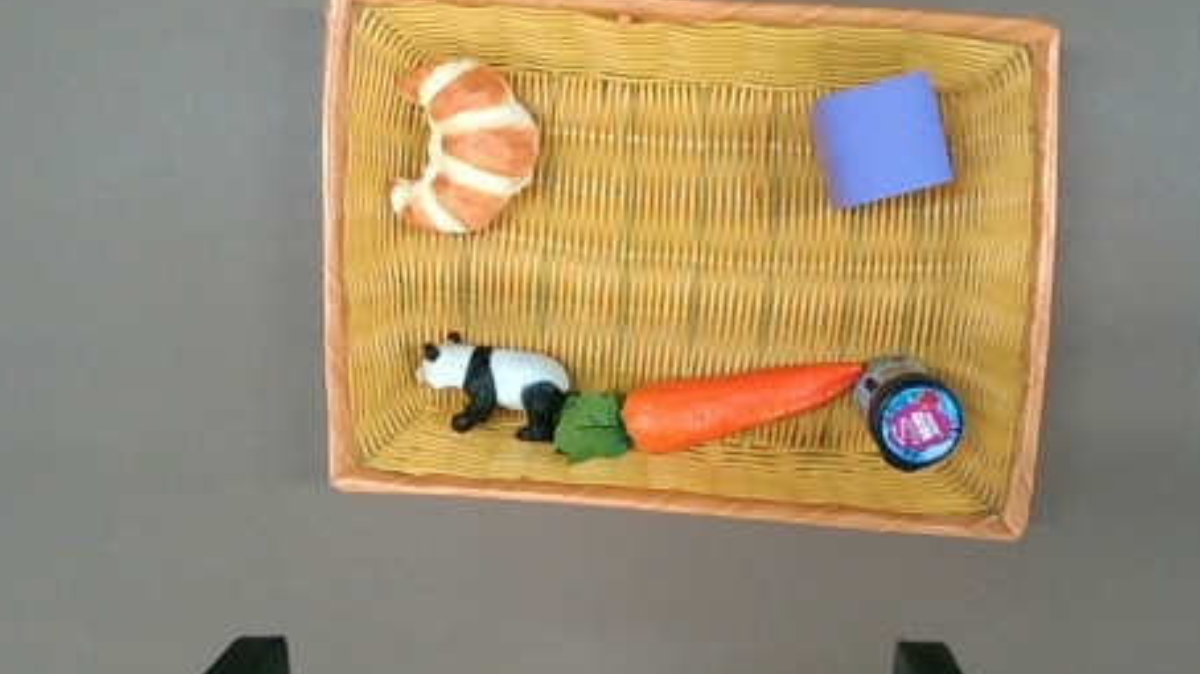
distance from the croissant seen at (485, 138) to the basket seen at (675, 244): 130mm
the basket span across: 276mm
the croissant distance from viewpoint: 567mm
